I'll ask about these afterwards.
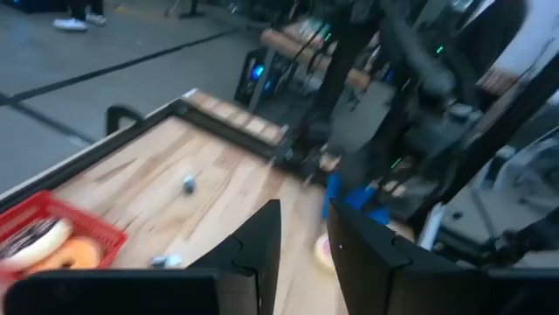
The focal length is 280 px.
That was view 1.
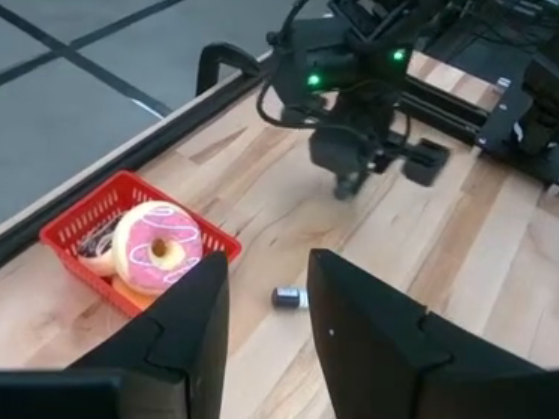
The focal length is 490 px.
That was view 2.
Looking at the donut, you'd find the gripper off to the right in this shot.
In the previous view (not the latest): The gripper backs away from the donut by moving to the right.
